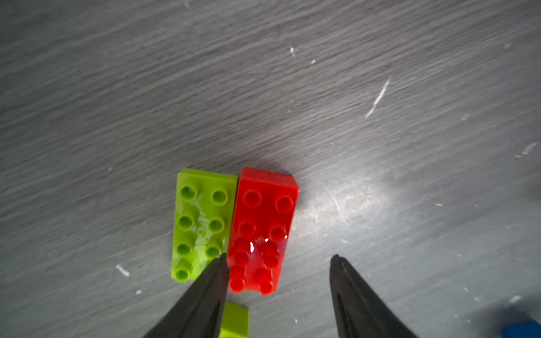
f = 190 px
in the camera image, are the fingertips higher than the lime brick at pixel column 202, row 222 no
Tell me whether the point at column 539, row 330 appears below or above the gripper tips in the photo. below
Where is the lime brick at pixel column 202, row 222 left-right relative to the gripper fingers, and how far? 4 cm left
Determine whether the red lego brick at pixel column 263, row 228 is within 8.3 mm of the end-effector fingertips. no
